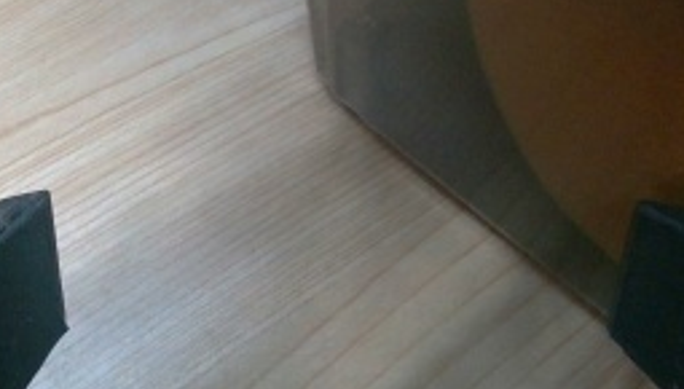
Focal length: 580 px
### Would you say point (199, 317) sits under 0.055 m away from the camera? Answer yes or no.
no

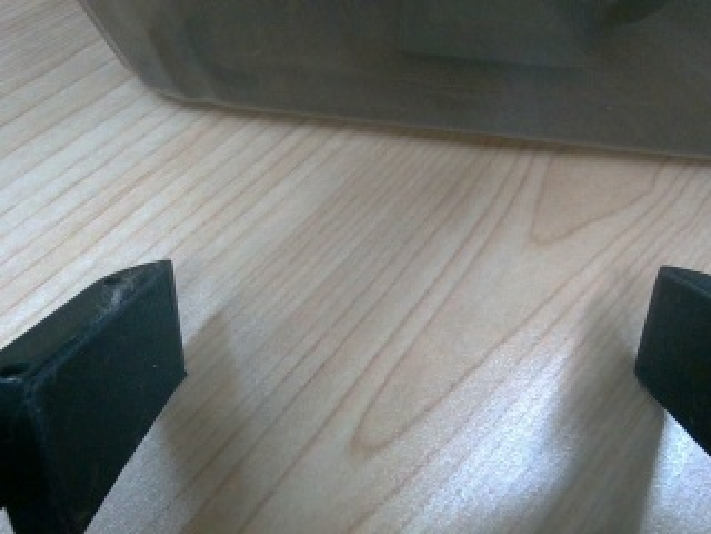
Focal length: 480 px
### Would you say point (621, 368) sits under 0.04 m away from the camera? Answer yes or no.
no

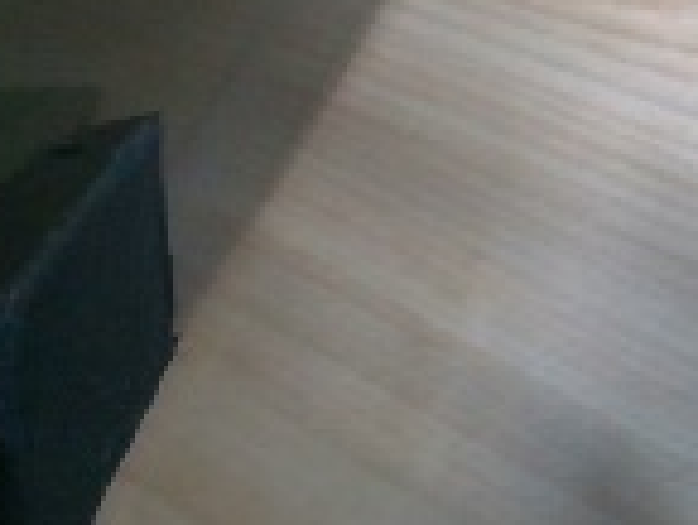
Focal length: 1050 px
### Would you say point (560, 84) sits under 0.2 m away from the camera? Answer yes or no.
yes

